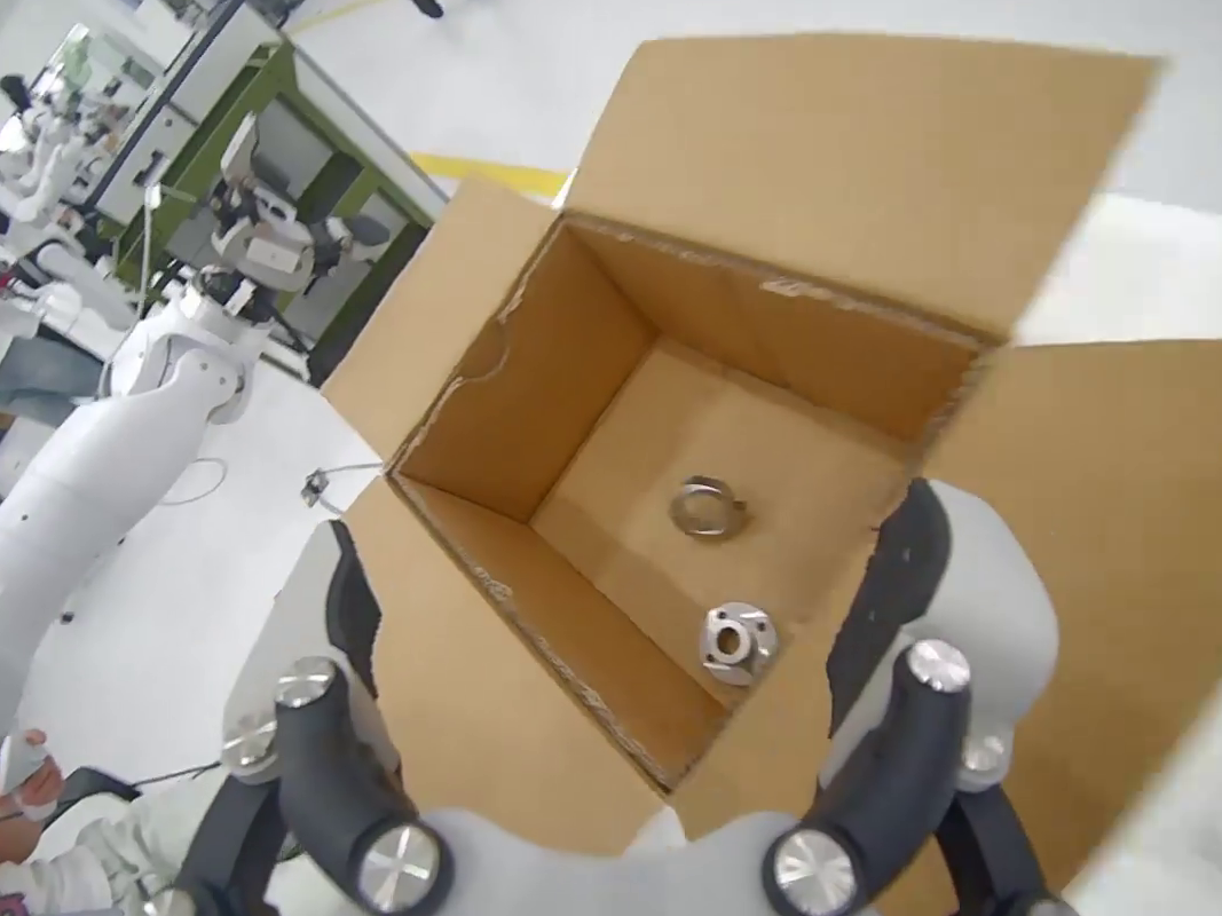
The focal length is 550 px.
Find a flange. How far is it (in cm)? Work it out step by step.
Location: (735, 638)
Edges: (730, 686), (746, 604)
Size in the image = √((746 − 730)² + (686 − 604)²) = 84 px
Real size ≈ 5.7 cm
Depth = focal length × real size ÷ size in the image = 550 × 5.7 ÷ 84 = 37.3 cm
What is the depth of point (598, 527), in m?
0.478
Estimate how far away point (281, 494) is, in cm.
201.3
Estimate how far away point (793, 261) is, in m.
0.271
